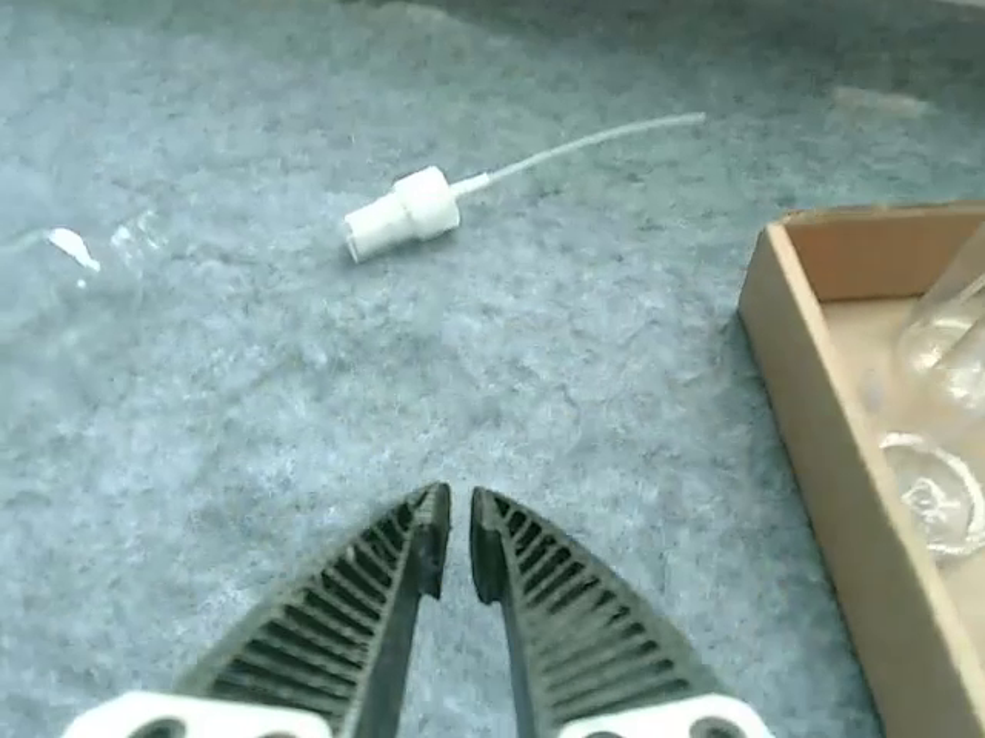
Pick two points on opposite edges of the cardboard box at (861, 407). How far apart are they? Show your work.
Real span ≈ 12.8 cm
Edge pixels: (861, 209), (861, 664)
Span in pixels = 664 - 209 = 455 px
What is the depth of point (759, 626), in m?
0.180
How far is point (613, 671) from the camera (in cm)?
8.2
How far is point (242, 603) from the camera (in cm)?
18.6
